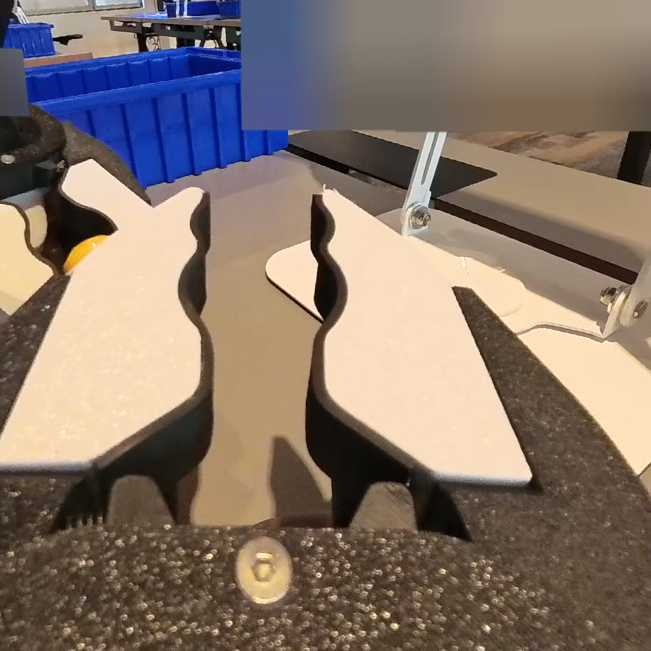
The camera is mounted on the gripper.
the spot at (181, 566) camera range:
54 millimeters
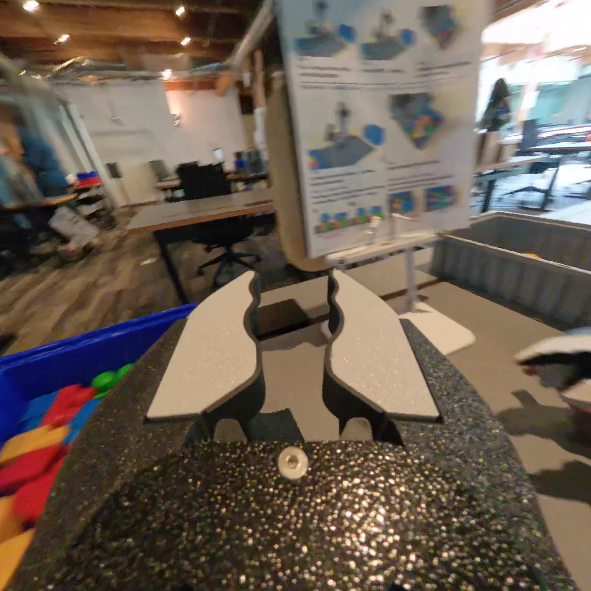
the spot at (579, 283) camera range:
400 millimeters
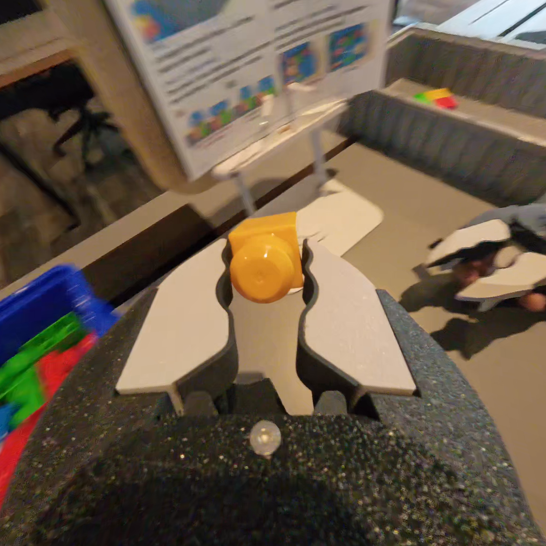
the spot at (296, 324) camera range:
357 millimeters
